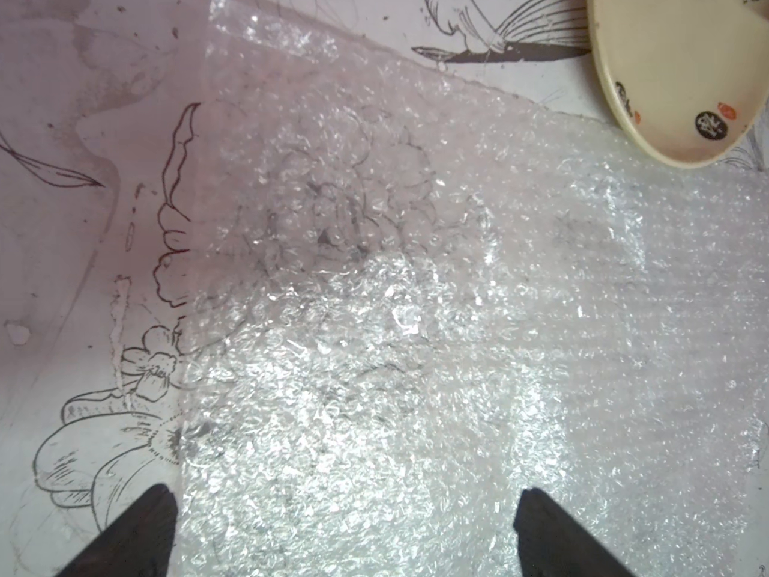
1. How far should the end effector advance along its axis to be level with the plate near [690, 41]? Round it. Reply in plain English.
The plate near [690, 41] is 19cm ahead.
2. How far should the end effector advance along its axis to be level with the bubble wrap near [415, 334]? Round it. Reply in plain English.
The bubble wrap near [415, 334] is 8cm ahead.
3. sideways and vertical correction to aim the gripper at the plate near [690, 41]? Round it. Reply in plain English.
18cm right and 10cm up.
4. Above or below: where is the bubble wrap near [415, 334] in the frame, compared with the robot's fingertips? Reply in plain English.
In the frame, the bubble wrap near [415, 334] is above the robot's fingertips.
